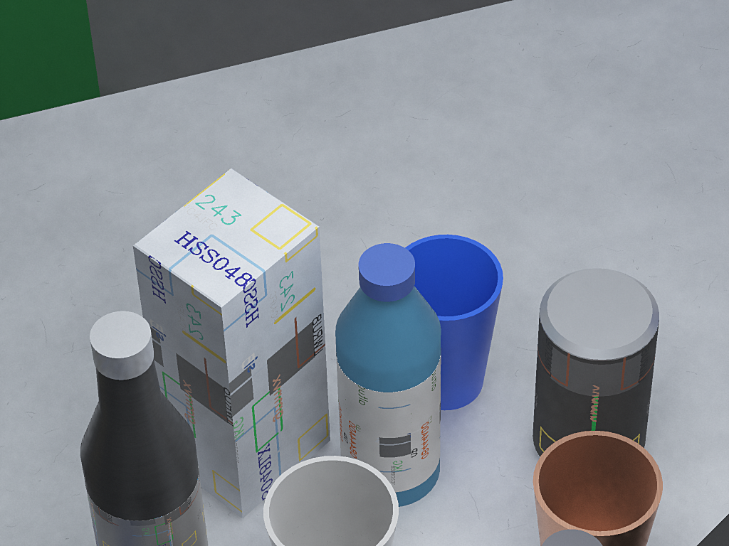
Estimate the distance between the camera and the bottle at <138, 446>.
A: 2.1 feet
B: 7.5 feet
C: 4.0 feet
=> C
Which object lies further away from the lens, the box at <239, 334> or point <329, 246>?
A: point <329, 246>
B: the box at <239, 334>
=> A
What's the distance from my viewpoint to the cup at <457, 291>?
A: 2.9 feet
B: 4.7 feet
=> B
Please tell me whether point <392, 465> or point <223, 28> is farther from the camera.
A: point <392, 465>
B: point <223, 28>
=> B
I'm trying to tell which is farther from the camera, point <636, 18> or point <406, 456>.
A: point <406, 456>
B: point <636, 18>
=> B
